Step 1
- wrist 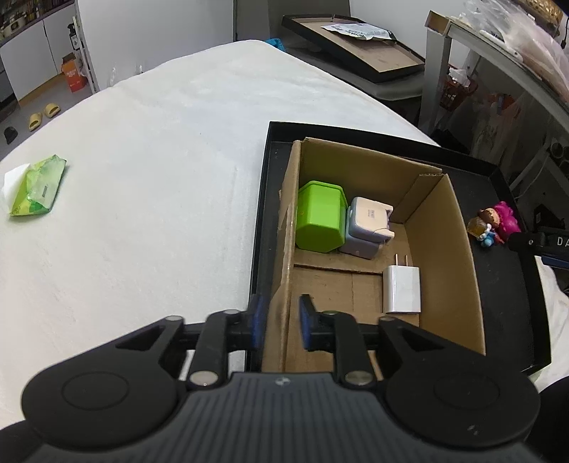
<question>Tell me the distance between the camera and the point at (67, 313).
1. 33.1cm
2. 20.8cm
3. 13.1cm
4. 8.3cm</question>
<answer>2</answer>
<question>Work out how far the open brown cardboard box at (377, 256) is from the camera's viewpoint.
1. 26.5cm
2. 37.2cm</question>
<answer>1</answer>
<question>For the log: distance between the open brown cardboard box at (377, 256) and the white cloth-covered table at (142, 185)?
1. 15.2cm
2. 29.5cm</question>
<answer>2</answer>
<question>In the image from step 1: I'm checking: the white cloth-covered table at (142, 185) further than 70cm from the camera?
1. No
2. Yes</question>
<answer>1</answer>
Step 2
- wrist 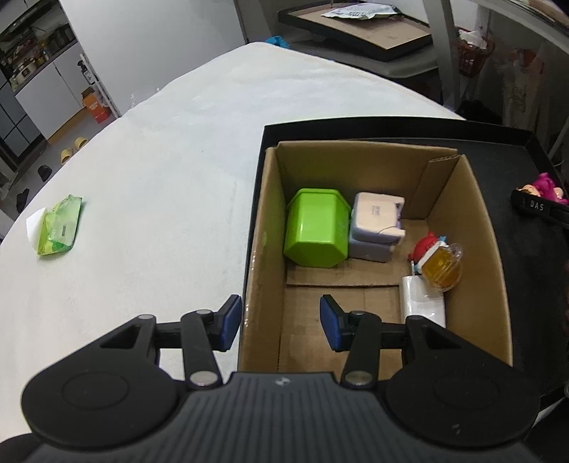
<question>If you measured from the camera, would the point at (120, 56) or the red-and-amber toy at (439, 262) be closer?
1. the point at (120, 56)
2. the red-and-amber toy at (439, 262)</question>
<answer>2</answer>
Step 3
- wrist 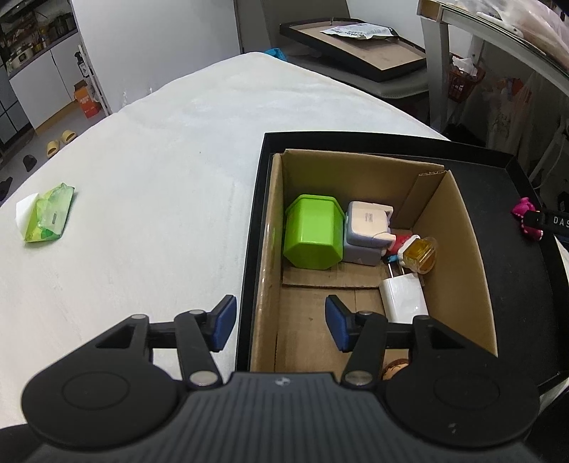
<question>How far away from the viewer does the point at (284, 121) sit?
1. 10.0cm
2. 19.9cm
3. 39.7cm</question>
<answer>3</answer>
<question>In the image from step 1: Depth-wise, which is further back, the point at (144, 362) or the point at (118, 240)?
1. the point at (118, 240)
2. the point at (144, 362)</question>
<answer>1</answer>
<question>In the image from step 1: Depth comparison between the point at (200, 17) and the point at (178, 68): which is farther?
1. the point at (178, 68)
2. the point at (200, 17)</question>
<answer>2</answer>
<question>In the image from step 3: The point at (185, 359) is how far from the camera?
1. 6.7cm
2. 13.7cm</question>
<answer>1</answer>
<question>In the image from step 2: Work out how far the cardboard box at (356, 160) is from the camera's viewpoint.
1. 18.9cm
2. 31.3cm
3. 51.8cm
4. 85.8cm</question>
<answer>1</answer>
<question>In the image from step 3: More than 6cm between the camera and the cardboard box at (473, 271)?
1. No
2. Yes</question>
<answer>2</answer>
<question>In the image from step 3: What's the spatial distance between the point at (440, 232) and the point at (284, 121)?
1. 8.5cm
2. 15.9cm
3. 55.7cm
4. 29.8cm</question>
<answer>4</answer>
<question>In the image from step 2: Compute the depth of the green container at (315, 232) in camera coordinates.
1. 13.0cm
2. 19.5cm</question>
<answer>2</answer>
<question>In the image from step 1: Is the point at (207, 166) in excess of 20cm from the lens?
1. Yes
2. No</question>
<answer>1</answer>
